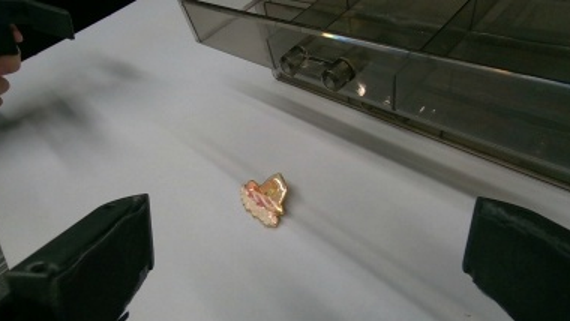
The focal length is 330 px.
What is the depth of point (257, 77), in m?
0.301
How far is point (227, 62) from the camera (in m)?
0.332
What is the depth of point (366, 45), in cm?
12.1
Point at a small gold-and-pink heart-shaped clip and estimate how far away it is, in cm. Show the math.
Pixel: (261, 197)
Edge pixels: (262, 185), (273, 227)
Span in pixels = √((273 − 262)² + (227 − 185)²) = 43 px
Physical span ≈ 2.8 cm
Depth = focal length × physical span ÷ span in pixels = 330 × 2.8 ÷ 43 = 21.5 cm
